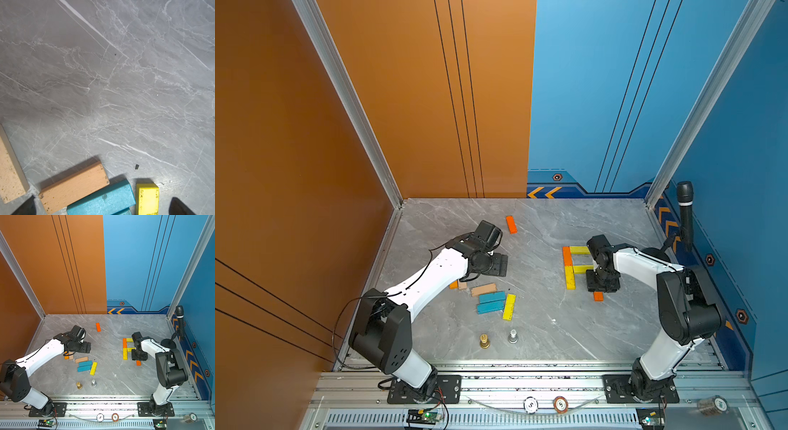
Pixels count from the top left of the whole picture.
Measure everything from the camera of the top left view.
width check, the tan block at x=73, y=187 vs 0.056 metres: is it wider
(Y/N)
N
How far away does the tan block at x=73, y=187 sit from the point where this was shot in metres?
0.191 metres
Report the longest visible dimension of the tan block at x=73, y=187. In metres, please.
0.088 metres
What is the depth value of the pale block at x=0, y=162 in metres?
0.181 metres
